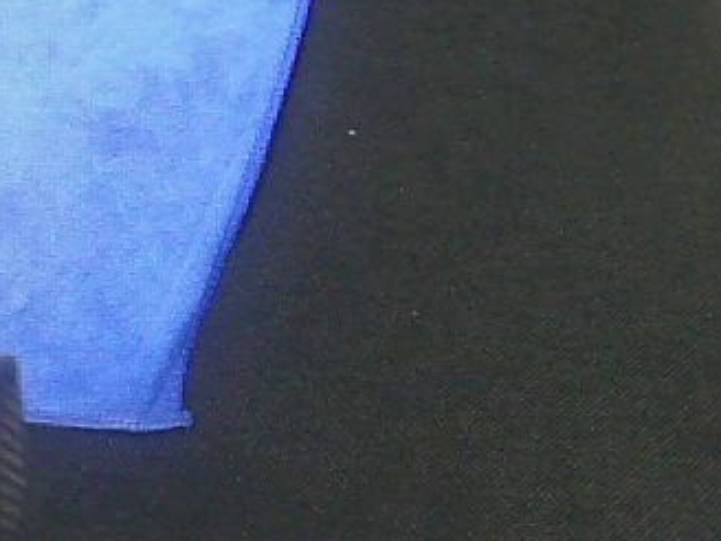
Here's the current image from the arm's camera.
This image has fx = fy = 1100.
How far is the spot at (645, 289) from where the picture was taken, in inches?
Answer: 15.0 inches
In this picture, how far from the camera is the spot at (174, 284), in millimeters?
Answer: 399 millimeters
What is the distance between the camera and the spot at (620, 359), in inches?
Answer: 14.5 inches
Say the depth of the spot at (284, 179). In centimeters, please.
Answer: 41.9 centimeters
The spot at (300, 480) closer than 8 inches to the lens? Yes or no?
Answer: no
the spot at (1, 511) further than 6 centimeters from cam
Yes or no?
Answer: yes
